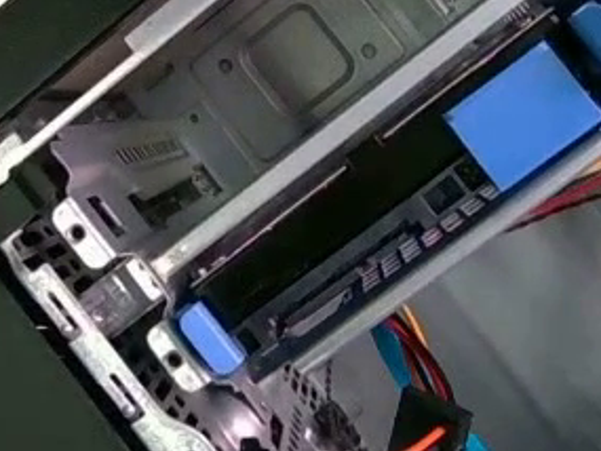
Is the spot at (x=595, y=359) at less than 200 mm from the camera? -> No.
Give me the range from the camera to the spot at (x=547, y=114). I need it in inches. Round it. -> 7 in.
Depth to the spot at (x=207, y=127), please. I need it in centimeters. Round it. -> 34 cm.
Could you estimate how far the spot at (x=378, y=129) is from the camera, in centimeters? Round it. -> 19 cm.
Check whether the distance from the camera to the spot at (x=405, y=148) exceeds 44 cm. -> No.
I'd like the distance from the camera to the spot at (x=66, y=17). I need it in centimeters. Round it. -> 16 cm.
